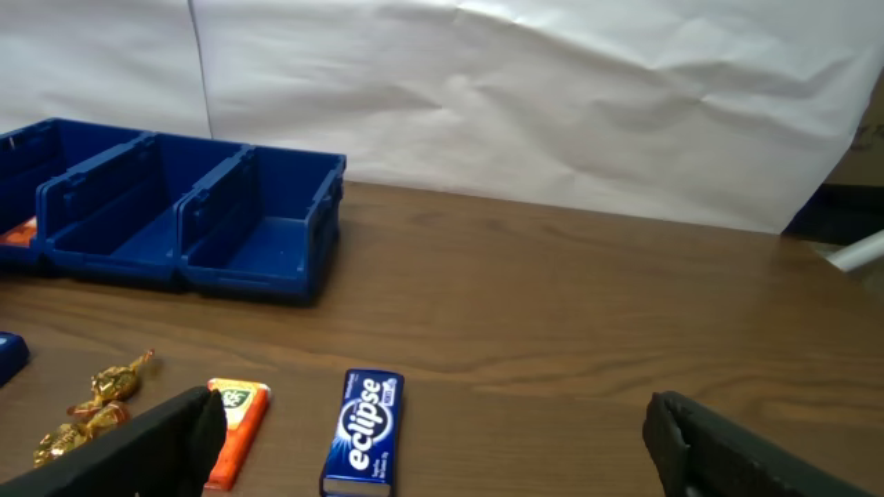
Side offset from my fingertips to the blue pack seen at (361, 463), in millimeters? 44 mm left, more or less.
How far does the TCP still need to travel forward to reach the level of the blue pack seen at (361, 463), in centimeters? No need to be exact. It's 9 cm.
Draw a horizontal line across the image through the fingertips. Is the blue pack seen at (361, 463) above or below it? The blue pack seen at (361, 463) appears below the fingertips in the image.
